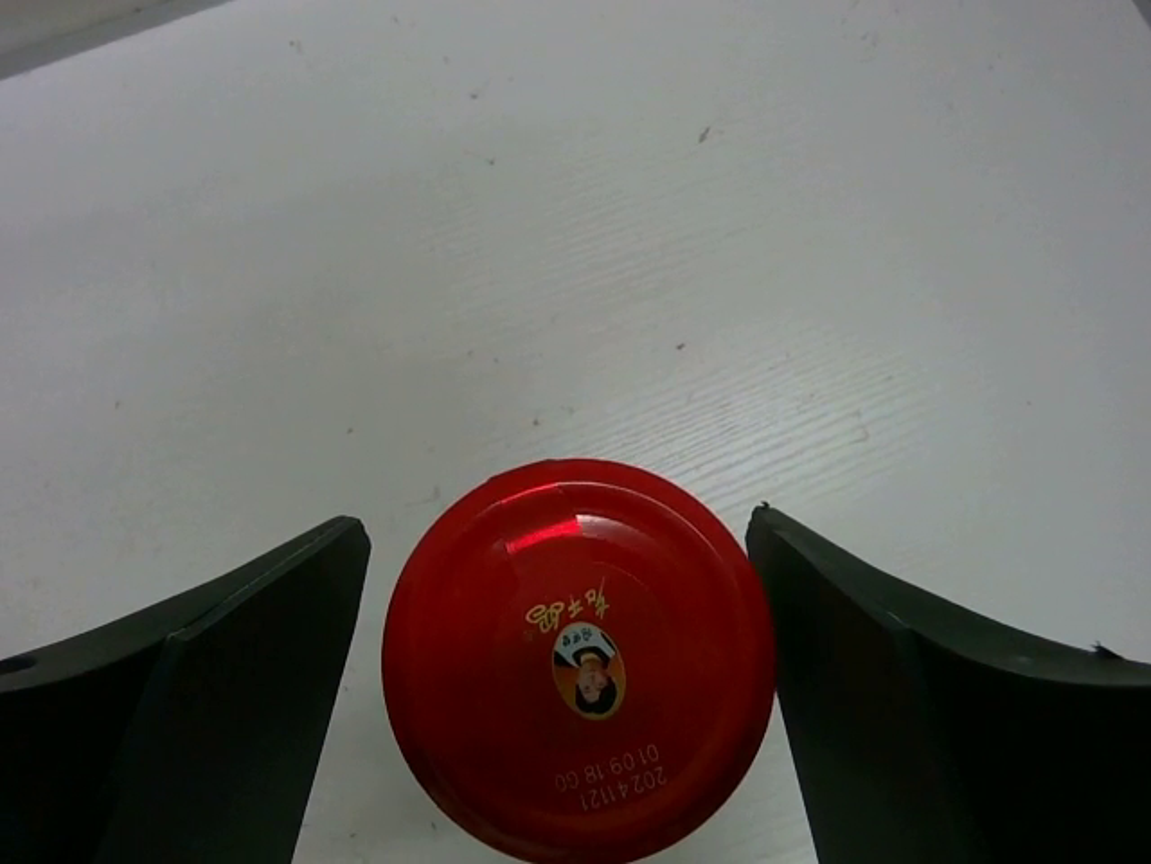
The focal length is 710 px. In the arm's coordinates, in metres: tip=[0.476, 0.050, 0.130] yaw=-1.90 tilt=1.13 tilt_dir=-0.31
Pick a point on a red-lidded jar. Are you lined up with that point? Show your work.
Red-lidded jar: pixel (578, 657)
Spot straight below the gripper: (554, 530)
Error right in the picture ≈ 0.007 m
Error up in the picture ≈ -0.024 m
Picture right, in the arm's axes = (cos(yaw), sin(yaw)) = (cos(-1.90), sin(-1.90)) = (-0.323, -0.946)
Picture up, in the arm's axes = (-sin(yaw), cos(yaw)) = (0.946, -0.323)
Move = error right × picture right + error up × picture up = 0.007 × (-0.323, -0.946) + (-0.024) × (0.946, -0.323) = (-0.025, 0.001) m
New position = tip + move = (0.476, 0.050) + (-0.025, 0.001) = (0.451, 0.051) m
Length of the move = √((-0.025)² + 0.001²) = 0.025 m
Lined up (within 0.02 m)? 0.025 ≥ 0.02, so no
